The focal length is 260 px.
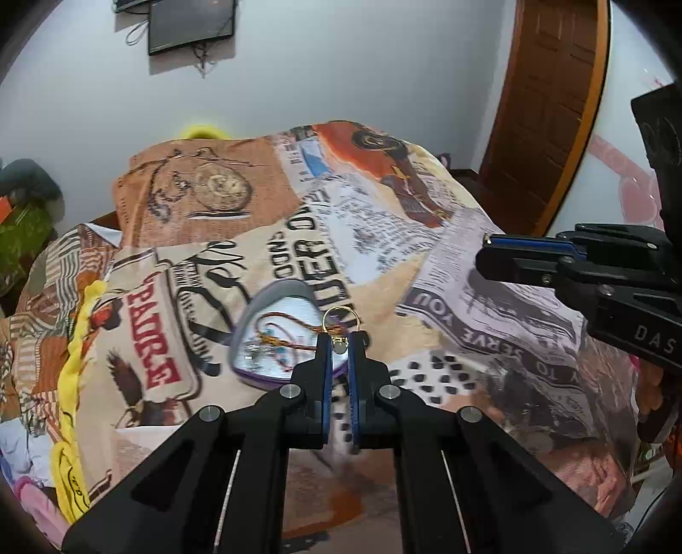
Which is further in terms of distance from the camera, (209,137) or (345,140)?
(209,137)

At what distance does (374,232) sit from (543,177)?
1836 millimetres

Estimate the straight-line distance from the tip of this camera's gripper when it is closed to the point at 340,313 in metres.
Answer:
0.127

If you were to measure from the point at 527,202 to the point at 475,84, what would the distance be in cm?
97.7

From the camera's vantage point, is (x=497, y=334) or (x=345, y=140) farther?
(x=345, y=140)

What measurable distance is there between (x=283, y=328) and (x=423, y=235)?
20.8 centimetres

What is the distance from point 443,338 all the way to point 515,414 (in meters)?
0.092

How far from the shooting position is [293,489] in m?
0.136

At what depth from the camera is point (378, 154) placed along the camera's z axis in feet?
1.983

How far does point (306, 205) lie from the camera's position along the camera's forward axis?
367 mm

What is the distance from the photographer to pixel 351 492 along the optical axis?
0.129 metres

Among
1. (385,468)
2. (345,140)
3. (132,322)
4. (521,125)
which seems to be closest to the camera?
(385,468)

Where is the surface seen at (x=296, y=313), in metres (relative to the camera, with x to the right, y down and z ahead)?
(-0.040, 0.035, 0.230)

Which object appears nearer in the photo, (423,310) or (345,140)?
(423,310)

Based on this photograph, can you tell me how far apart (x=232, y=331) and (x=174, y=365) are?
0.067m

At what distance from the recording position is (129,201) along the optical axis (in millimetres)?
358

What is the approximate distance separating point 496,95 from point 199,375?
2.366 metres

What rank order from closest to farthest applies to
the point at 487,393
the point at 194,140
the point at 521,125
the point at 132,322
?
the point at 487,393 → the point at 132,322 → the point at 194,140 → the point at 521,125

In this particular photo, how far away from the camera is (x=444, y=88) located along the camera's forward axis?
134.3 cm

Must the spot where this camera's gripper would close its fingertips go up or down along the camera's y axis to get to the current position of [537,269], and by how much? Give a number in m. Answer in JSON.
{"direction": "up", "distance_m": 0.037}

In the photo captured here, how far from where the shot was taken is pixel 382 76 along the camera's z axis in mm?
1165

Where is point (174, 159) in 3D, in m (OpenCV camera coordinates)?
(-0.337, -0.232, 0.412)

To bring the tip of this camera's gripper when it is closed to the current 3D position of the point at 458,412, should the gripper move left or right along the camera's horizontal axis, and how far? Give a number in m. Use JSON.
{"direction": "right", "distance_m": 0.035}

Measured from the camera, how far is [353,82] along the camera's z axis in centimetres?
114.3

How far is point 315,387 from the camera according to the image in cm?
8.2

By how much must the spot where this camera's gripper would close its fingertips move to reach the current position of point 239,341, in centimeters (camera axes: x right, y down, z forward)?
(-8.3, 2.0, 6.8)

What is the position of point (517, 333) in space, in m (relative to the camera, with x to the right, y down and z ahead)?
(0.176, 0.059, 0.215)
